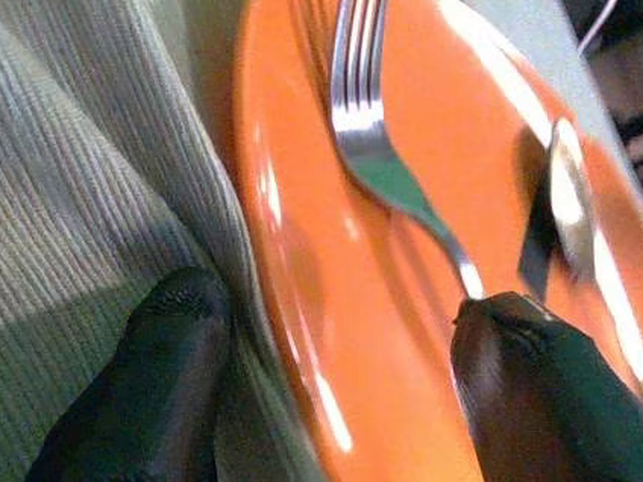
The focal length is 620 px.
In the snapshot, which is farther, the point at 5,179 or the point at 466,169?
the point at 466,169

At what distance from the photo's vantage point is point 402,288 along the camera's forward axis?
0.475 ft

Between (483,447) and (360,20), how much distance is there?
11.8cm

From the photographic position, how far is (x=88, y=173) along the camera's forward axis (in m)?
0.089

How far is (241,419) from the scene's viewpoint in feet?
0.315

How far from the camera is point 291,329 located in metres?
0.102

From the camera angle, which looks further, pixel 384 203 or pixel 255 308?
pixel 384 203

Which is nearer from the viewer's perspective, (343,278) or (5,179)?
(5,179)

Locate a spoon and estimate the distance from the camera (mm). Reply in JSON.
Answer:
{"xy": [566, 197], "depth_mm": 242}

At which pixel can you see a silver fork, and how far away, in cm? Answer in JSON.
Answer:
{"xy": [387, 153], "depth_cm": 15.9}

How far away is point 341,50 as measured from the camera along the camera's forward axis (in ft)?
0.518

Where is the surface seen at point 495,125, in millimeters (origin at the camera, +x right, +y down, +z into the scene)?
(63, -42, 231)

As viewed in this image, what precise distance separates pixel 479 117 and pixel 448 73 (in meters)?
0.021

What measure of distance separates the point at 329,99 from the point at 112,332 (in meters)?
0.083

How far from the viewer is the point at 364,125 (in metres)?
0.156

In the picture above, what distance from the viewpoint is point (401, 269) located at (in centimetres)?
14.8

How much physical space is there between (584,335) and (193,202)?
61mm

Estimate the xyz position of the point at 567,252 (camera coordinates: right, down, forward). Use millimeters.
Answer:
(92, 5, 235)

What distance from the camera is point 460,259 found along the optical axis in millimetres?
165
